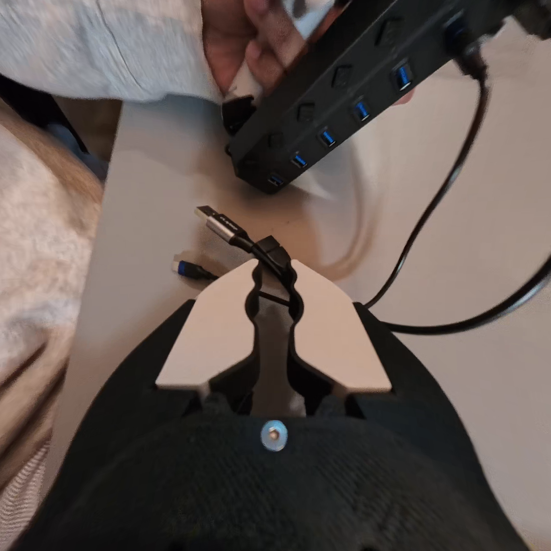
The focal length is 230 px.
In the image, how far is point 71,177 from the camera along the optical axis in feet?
0.746

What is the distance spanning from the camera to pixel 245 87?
15.5 centimetres

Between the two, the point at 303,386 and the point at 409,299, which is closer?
the point at 303,386

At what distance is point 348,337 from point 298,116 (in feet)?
0.392

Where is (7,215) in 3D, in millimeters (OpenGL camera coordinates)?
(-203, 45, -175)

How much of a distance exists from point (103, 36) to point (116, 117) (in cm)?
126.7

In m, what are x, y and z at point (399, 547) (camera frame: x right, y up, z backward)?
(0.020, -0.044, -0.037)

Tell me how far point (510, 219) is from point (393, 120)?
12.6 centimetres

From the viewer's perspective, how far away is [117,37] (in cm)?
15.8

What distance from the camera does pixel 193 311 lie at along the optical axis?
0.294ft

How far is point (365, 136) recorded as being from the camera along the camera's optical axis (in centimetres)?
20.1

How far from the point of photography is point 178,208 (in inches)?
7.43

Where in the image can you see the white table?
(447, 387)

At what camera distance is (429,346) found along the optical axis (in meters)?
0.164

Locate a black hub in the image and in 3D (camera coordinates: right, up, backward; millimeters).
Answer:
(328, 113), at (29, 89, -127)

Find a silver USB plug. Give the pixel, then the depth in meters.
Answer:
[219, 225], 0.152 meters

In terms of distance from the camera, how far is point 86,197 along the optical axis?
223 mm

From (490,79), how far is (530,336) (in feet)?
0.746

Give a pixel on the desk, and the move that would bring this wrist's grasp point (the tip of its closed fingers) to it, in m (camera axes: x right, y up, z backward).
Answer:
(494, 396), offset (0.148, -0.089, -0.011)

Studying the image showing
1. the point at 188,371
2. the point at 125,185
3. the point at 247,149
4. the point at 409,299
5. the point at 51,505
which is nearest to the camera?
the point at 51,505

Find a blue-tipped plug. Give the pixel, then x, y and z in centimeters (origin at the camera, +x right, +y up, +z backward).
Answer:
(186, 269), at (-6.6, 0.5, -17.0)

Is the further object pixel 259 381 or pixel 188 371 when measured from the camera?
pixel 259 381
